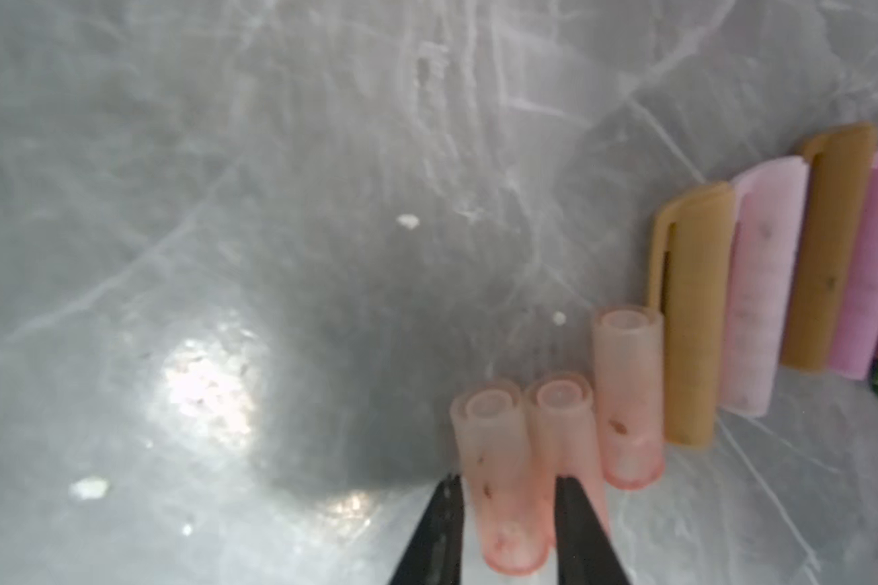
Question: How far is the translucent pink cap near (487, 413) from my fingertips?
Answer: 0.018 m from the fingertips.

